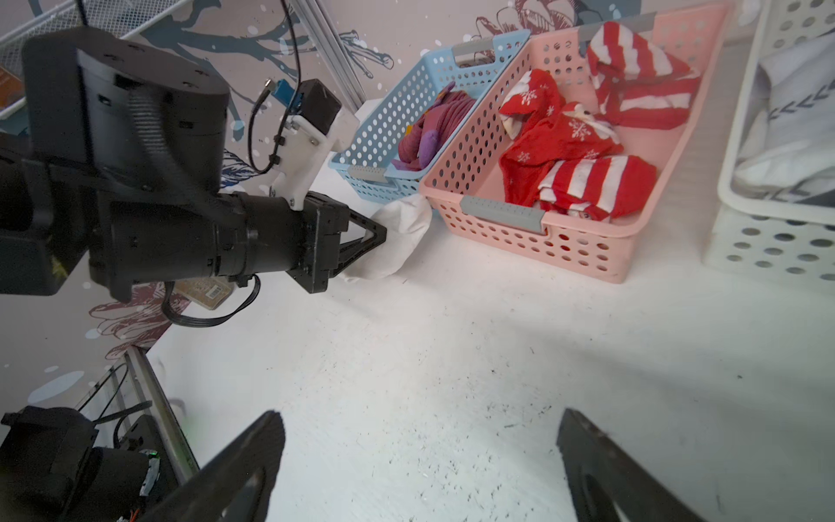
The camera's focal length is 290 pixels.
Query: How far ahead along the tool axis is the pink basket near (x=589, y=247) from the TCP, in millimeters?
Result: I'd say 155mm.
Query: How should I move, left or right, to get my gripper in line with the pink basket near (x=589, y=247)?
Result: Easy: right.
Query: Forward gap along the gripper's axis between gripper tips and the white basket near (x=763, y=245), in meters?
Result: Roughly 0.117m ahead of the tips.
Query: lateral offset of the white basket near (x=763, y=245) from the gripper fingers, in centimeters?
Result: Probably 22.9cm to the right.
